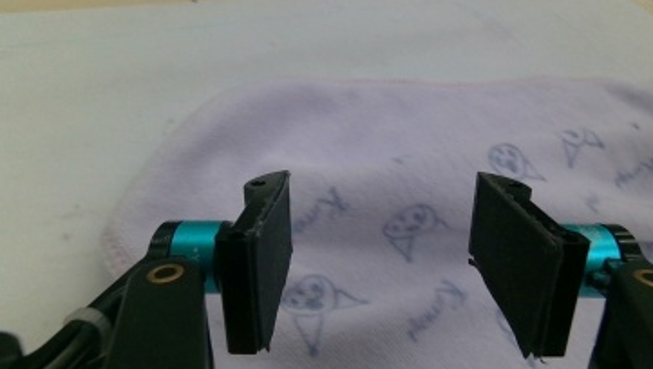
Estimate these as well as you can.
Input: Which is farther from the spot the photo was taken from, the surface at x=78, y=82 or the surface at x=196, y=272?
Output: The surface at x=78, y=82.
Input: Report the depth value at the surface at x=635, y=60.
Output: 11.5 inches.
Input: Check which of the surface at x=478, y=239 and the surface at x=71, y=205 is farther from the camera.
Output: The surface at x=71, y=205.
Input: If I drew a straight line from the cloth located at x=395, y=158 to the surface at x=78, y=82, how long would it be?
Output: 5.7 inches.
Input: Distance from camera to the cloth located at x=395, y=158: does it exceed 10 inches? (yes/no)
Output: No.
Input: Could you work out the distance between the surface at x=196, y=272 and the surface at x=635, y=60?
Output: 14.3 inches.
Input: Estimate how far from the lens the surface at x=67, y=172 is.
Output: 6.0 inches.
